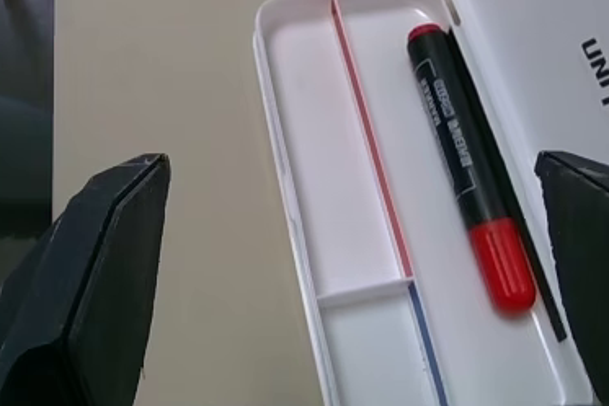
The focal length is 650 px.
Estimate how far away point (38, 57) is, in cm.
122.5
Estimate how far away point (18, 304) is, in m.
0.079
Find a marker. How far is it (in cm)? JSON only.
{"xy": [495, 237], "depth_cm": 22.8}
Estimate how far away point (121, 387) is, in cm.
9.3
